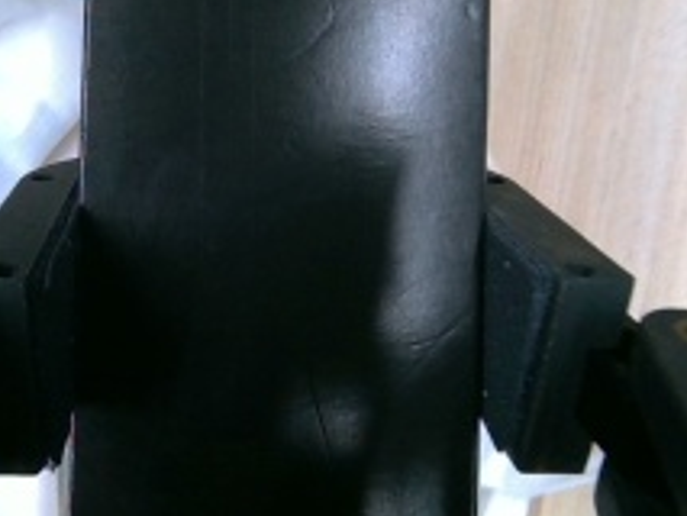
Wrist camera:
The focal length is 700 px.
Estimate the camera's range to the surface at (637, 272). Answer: 10.0 inches
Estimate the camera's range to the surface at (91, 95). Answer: 3.4 inches
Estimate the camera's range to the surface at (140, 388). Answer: 3.4 inches
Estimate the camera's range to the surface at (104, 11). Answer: 3.3 inches
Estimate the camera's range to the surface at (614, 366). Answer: 3.2 inches
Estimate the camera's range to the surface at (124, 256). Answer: 3.4 inches
